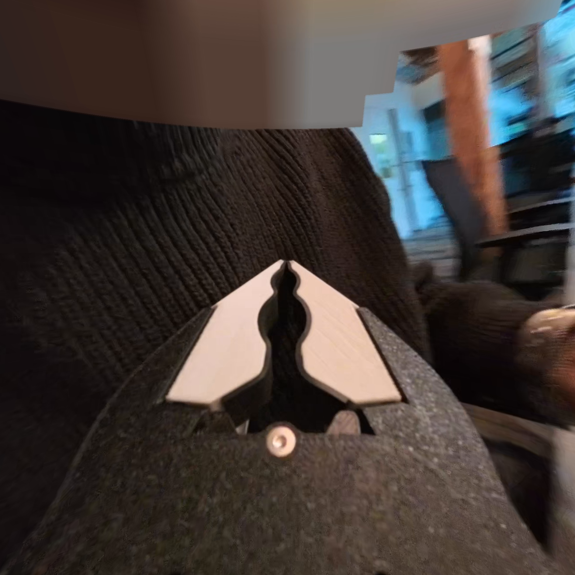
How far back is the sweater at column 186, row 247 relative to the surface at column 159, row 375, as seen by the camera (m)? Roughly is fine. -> ~0.08 m
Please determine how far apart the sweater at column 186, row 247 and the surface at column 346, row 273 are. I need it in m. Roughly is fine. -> ~0.11 m
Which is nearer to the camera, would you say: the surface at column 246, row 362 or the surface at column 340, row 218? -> the surface at column 246, row 362
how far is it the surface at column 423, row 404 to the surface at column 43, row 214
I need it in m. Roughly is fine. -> ~0.19 m
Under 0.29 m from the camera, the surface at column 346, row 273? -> yes
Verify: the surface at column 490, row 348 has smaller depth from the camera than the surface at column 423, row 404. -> no
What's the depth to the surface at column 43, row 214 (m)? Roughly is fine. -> ~0.13 m
